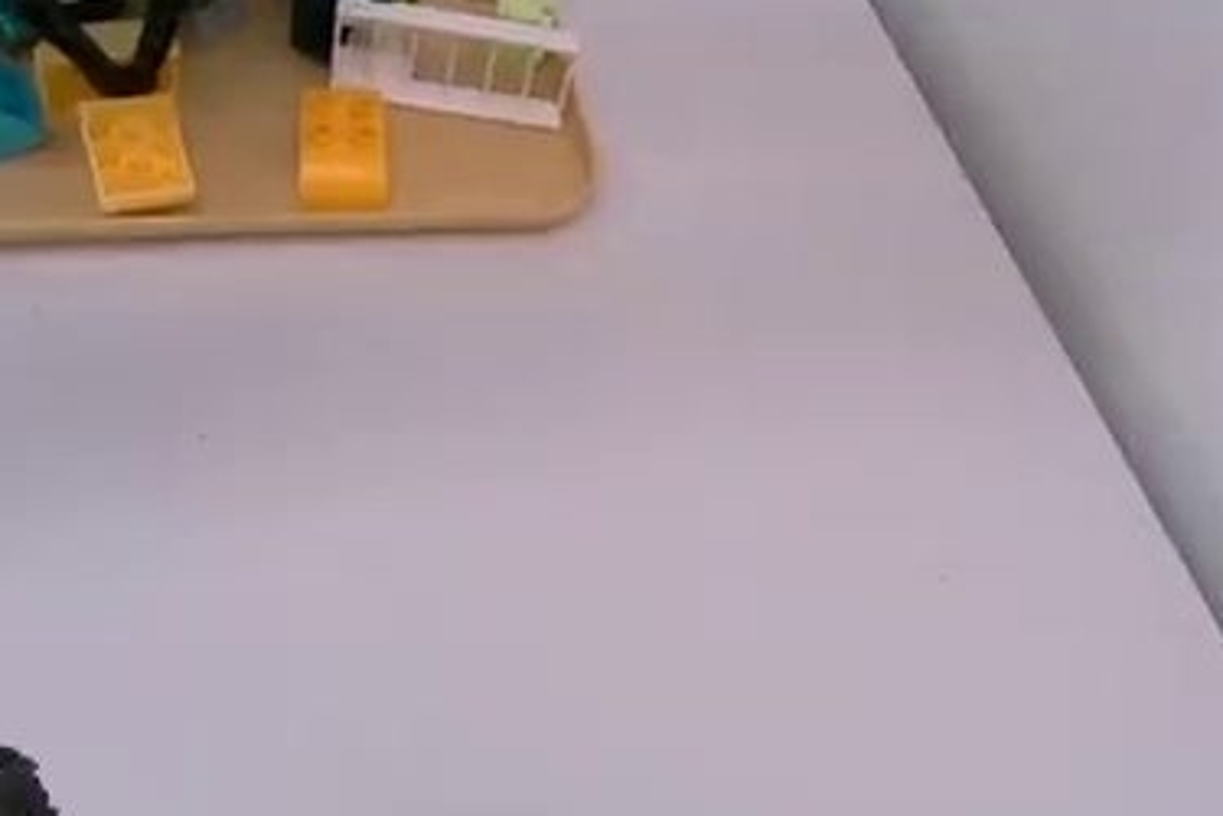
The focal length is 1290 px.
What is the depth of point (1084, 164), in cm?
56.5
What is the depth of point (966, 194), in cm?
59.1
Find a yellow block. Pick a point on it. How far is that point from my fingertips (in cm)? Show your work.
Where the fingertips would meet: pixel (665, 814), depth ≈ 9.5 cm
Yellow block: pixel (141, 168), depth ≈ 45.2 cm
Ahead = object depth - fingertip depth = 45.2 - 9.5 = 35.7 cm
Right of the fingertips ≈ -18.3 cm
Down from the fingertips ≈ -9.7 cm
Distance = sqrt(ahead^2 + right^2 + down^2) = sqrt(35.7^2 + (-18.3)^2 + (-9.7)^2) = 41.3 cm
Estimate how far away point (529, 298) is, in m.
0.49
